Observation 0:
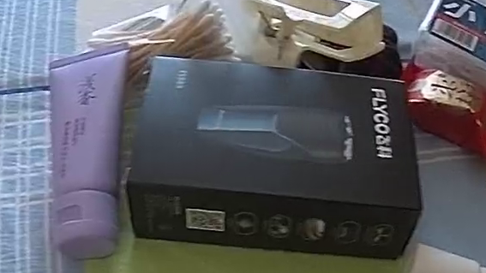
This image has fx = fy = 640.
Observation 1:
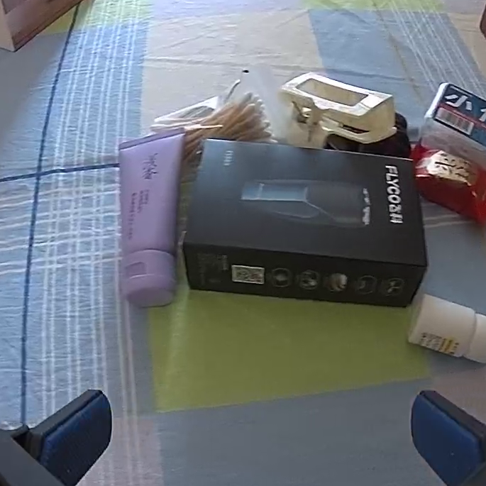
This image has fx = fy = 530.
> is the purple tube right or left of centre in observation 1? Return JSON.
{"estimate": "left"}
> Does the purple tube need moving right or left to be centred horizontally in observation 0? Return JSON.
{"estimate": "right"}
